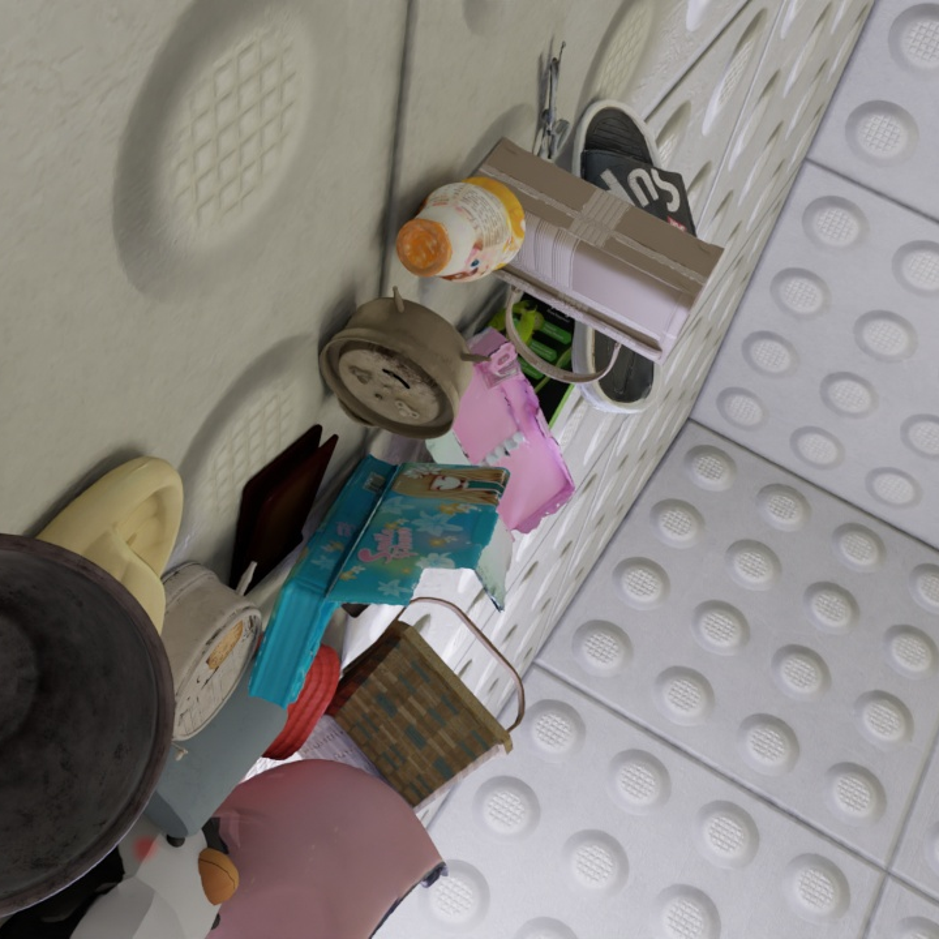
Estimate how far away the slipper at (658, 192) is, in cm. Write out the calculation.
Edges: (627, 107), (629, 413)
Physical size across the line of sight ≈ 25.7 cm
Apparent size = √((629 - 627)² + (413 - 107)²) = 306 px
Focal length ≈ 1200 px
Depth = focal length × physical size / apparent size = 1200 × 25.7 / 306 = 100.8 cm
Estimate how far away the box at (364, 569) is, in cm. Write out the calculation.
Edges: (278, 596), (504, 596)
Physical size across the line of sight ≈ 15.8 cm
Apparent size = 504 - 278 = 226 px
Depth = focal length × physical size / apparent size = 1200 × 15.8 / 226 = 83.9 cm
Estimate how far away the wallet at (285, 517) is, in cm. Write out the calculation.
Edges: (302, 433), (243, 592)
Physical size across the line of sight ≈ 11.4 cm
Apparent size = √((302 - 243)² + (592 - 433)²) = 170 px
Depth = focal length × physical size / apparent size = 1200 × 11.4 / 170 = 80.5 cm
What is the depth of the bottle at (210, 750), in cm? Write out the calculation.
Edges: (265, 700), (153, 827)
Physical size across the line of sight ≈ 11.7 cm
Apparent size = √((265 - 153)² + (827 - 700)²) = 169 px
Depth = focal length × physical size / apparent size = 1200 × 11.7 / 169 = 83.1 cm
